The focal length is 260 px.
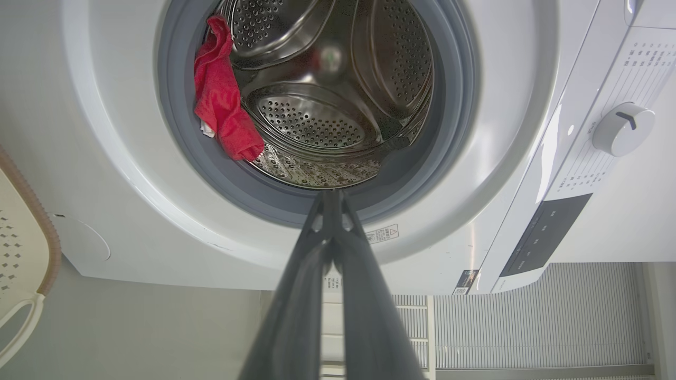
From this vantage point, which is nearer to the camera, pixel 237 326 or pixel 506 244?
pixel 506 244

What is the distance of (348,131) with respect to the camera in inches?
28.49

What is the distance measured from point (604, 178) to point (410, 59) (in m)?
0.412

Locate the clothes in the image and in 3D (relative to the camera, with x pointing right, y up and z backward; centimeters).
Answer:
[221,101], at (-15.2, 11.0, -34.8)

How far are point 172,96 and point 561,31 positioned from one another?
1.299 ft

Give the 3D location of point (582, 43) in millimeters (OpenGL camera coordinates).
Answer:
(231, 131, -232)

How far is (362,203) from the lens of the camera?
37.8 cm

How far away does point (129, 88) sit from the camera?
0.944ft

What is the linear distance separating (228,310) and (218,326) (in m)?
0.098

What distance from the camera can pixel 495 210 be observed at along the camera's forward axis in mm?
338

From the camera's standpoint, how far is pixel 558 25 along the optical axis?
223 mm

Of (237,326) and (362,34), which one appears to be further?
(237,326)

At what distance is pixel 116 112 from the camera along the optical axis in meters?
0.302

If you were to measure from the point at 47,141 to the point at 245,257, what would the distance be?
29.1 cm

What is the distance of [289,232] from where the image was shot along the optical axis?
0.398m

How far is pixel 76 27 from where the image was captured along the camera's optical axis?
24.3cm

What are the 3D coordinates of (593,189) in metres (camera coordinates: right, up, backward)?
(0.347, -0.007, -0.339)

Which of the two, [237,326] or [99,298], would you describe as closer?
[99,298]
